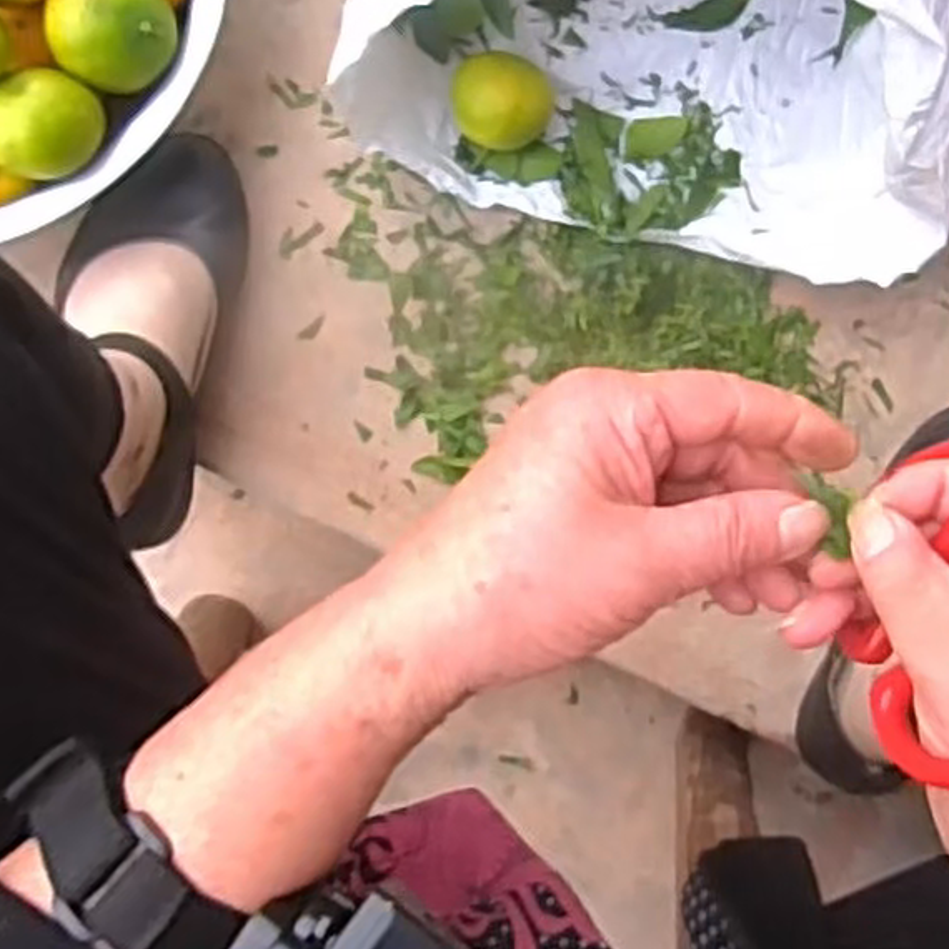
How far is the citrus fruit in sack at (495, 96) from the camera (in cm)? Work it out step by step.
Edges: (450, 102), (555, 102)
True span ~ 6.5 cm
Span in pixels = 555 - 450 = 105 px
Focal length ~ 1150 px
Depth = focal length * true span / span in pixels = 1150 * 6.5 / 105 = 71.2 cm
